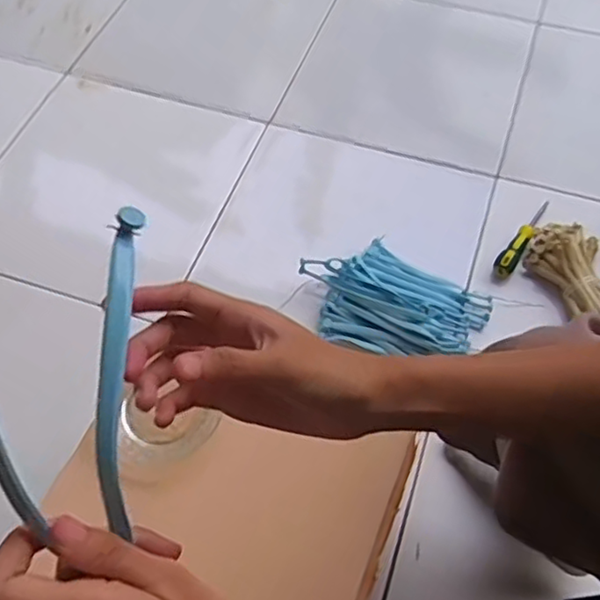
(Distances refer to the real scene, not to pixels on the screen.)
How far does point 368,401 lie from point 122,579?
0.429 feet

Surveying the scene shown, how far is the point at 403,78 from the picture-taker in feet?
5.302

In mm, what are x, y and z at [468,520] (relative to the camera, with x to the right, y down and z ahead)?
(196, 254, 739)

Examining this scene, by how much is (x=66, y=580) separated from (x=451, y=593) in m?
0.586

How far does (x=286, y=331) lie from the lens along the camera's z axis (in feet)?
1.059

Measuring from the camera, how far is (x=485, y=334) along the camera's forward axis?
862 millimetres

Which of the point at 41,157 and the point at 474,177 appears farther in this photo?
the point at 41,157

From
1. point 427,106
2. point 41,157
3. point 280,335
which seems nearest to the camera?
point 280,335

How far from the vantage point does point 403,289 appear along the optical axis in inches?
34.58

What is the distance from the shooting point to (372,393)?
1.052ft

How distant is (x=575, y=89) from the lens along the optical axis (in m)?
1.243

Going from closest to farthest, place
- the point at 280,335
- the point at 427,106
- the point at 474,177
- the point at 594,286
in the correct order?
the point at 280,335, the point at 594,286, the point at 474,177, the point at 427,106

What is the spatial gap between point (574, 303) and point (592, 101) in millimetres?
659

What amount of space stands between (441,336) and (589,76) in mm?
726

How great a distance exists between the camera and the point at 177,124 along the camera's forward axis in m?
1.073

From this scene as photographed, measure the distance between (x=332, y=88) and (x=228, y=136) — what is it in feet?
2.407

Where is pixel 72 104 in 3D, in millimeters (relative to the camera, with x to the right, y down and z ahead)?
(-373, -323, 1058)

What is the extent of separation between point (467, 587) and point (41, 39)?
1.169 meters

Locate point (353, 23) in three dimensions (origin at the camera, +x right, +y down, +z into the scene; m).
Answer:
(0.126, -0.653, 1.442)

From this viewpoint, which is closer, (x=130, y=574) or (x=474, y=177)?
(x=130, y=574)

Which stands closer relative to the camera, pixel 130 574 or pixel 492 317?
pixel 130 574

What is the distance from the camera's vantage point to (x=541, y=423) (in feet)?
1.138

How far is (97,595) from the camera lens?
0.886 ft
